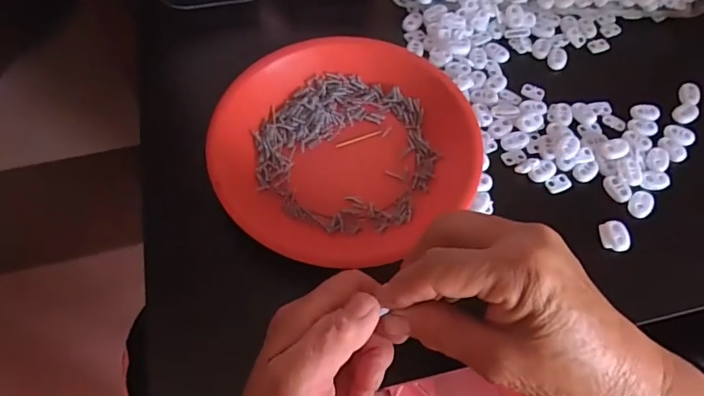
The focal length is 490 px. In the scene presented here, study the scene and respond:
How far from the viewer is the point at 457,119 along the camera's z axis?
367 mm

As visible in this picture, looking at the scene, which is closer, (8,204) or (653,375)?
(653,375)

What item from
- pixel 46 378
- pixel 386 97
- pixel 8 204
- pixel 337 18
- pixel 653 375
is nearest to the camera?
pixel 653 375

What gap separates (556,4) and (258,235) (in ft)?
1.122

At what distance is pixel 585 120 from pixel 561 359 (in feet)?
0.821

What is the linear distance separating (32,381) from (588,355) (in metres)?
1.670

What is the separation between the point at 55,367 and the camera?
1447 millimetres

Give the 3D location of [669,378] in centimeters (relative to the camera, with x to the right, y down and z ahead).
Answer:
(14.4, 8.2, 22.1)

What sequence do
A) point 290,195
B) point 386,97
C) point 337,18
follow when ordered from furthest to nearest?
point 337,18
point 386,97
point 290,195

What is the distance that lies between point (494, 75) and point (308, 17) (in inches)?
7.54

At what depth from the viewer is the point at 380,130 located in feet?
1.259

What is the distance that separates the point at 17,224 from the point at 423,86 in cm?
134.7

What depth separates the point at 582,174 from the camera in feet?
1.216

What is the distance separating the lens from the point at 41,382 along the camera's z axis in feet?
4.714

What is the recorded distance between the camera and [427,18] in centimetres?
43.4

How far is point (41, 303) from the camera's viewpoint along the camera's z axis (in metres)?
1.380

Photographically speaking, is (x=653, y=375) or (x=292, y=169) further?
(x=292, y=169)

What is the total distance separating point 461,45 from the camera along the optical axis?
41.8 centimetres

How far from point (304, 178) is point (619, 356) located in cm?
23.1

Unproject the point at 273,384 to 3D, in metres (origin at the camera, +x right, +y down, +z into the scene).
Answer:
(-0.035, 0.083, 0.216)

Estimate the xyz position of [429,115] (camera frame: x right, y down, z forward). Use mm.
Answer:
(61, -65, 384)

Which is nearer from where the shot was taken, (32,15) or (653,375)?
(653,375)

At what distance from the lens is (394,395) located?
3.184 ft
